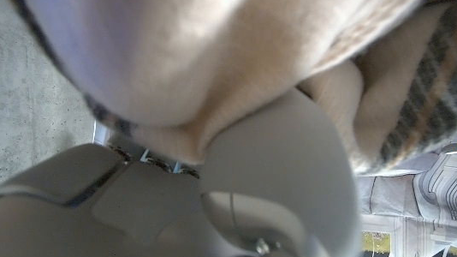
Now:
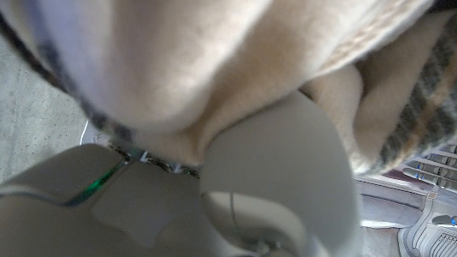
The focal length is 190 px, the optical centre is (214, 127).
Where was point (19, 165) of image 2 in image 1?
[43, 149]
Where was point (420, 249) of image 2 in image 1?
[436, 192]
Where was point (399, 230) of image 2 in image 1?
[414, 175]
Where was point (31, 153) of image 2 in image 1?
[51, 138]
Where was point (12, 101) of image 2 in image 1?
[25, 88]
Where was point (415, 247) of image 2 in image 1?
[431, 190]
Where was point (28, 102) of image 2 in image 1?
[40, 88]
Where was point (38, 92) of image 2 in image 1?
[47, 79]
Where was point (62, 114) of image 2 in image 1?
[74, 99]
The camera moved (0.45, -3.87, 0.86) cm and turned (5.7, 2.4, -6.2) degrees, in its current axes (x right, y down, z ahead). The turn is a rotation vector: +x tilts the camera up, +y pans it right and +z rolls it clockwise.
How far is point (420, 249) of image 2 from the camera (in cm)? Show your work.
Match in image 1: (436, 192)
Lens distortion: small, but non-square pixels can throw off triangulation
Depth: about 75.5 cm
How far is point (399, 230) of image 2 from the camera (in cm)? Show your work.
Match in image 1: (414, 175)
Lens distortion: small, but non-square pixels can throw off triangulation
Depth: about 76.5 cm
